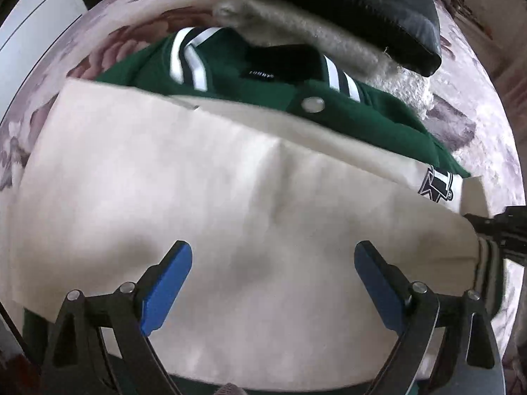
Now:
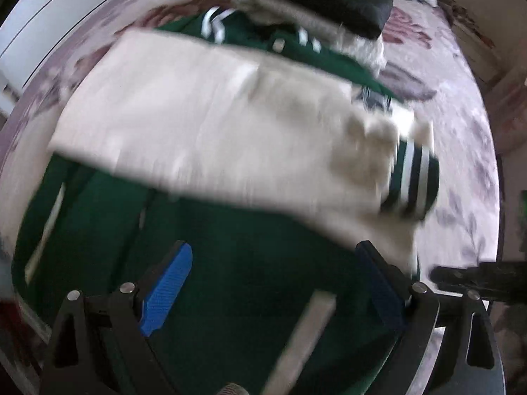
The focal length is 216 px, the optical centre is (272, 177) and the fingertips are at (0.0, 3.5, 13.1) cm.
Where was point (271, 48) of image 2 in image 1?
[300, 108]
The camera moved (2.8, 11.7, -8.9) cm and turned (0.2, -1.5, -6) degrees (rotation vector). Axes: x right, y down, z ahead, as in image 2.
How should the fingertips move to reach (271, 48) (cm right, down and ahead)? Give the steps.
In image 1: (300, 108)
Lens distortion: too large to triangulate
Estimated depth ≈ 26.4 cm
Right of the camera ≈ -0.1 cm
Down from the camera ≈ -18.2 cm
From the fingertips = (right, down, depth) - fingertips = (-0.1, -18.2, 26.4) - (0.0, 3.5, 13.1) = (-0.1, -21.7, 13.3) cm
Between the fingers? no
